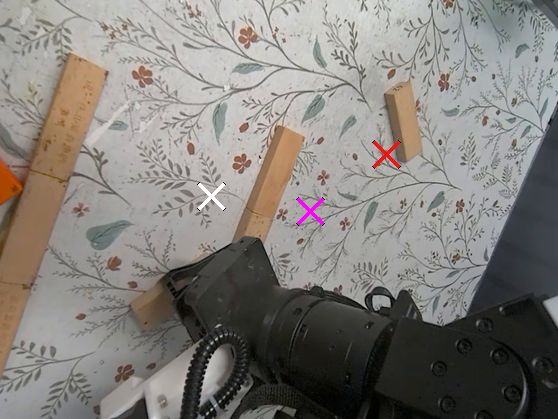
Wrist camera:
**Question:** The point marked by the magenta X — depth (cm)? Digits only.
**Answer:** 41.9

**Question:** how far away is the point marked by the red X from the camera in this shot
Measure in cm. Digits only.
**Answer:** 44.9

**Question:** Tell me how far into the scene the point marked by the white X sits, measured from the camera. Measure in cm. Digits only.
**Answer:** 35.5

